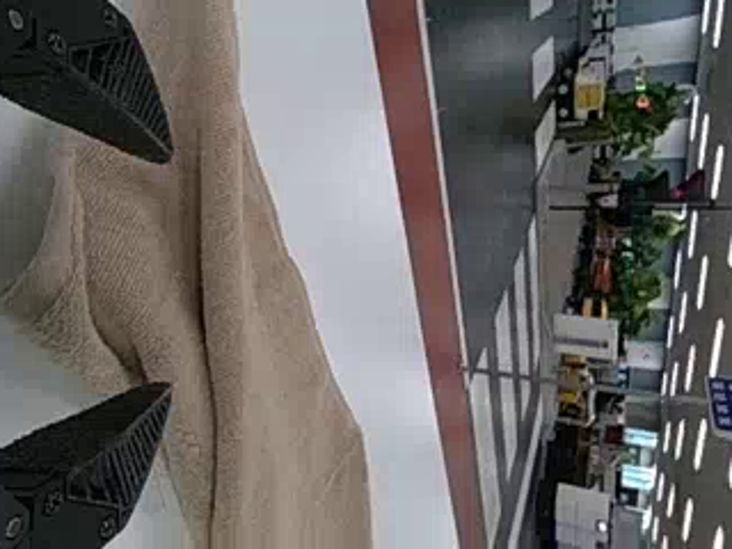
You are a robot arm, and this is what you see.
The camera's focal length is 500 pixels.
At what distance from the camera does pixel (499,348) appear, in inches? 190.8 in
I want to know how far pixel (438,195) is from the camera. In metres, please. 3.055 m
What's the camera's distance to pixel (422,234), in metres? 2.839 m
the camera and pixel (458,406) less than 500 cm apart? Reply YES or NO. YES
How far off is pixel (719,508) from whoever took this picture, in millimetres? 6708 mm
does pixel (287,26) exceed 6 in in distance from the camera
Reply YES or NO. YES
